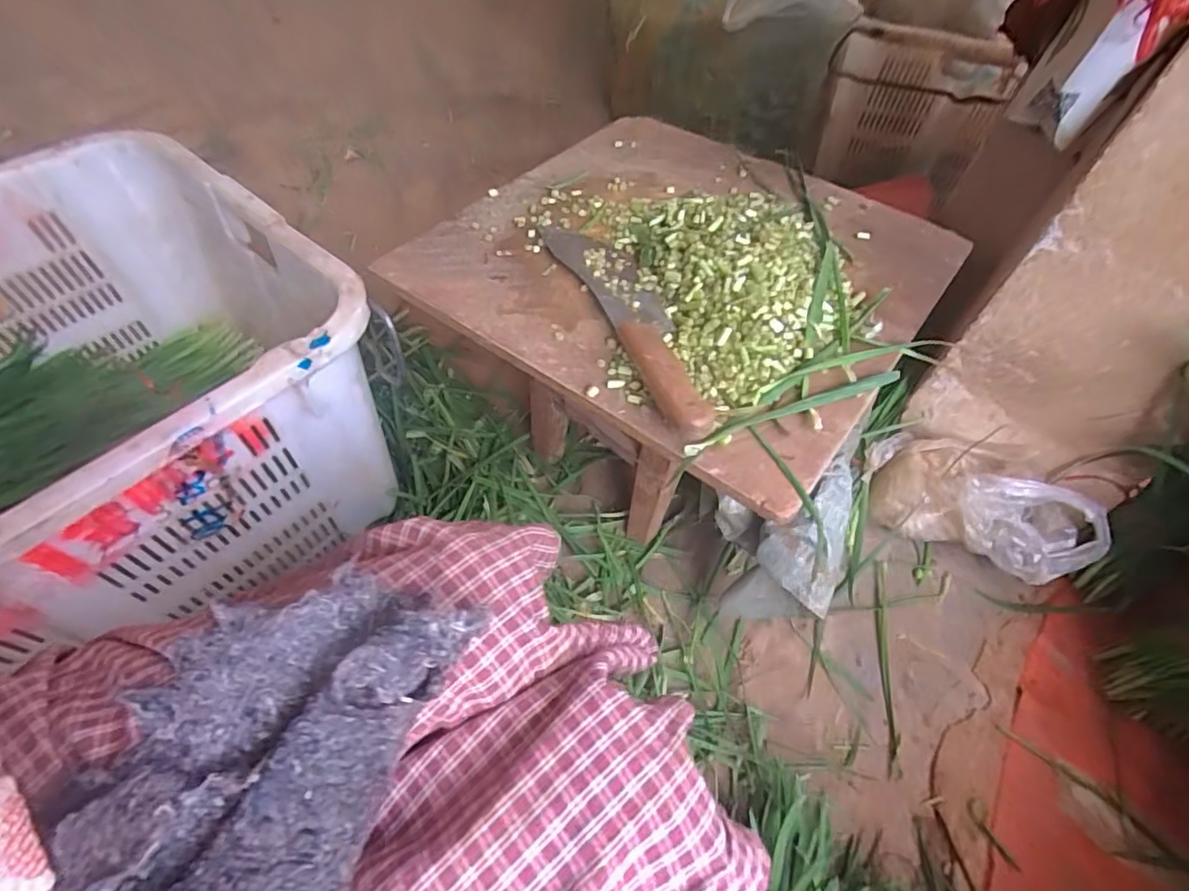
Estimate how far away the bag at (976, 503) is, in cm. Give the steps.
Opposite edges: (880, 467), (1104, 553)
Real size: about 33.2 cm
Size in pixels = sqrt((1104 - 880)^2 + (553 - 467)^2) = 240 px
Focal length: about 580 px
Distance = focal length * real size / size in pixels = 580 * 33.2 / 240 = 80.2 cm
